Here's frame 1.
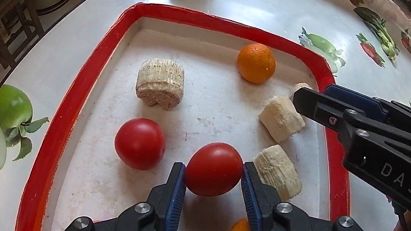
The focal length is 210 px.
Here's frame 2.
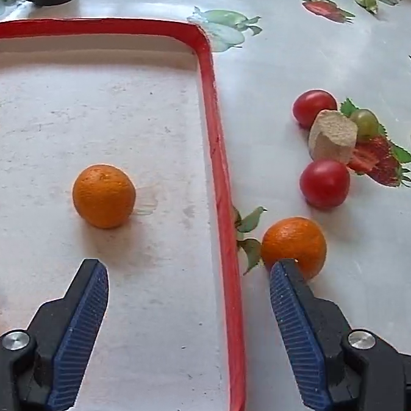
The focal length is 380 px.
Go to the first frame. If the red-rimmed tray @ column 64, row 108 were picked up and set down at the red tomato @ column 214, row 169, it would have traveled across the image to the right.
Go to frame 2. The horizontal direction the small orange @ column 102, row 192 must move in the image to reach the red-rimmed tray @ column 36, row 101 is left.
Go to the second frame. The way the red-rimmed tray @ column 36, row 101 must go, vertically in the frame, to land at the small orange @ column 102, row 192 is down.
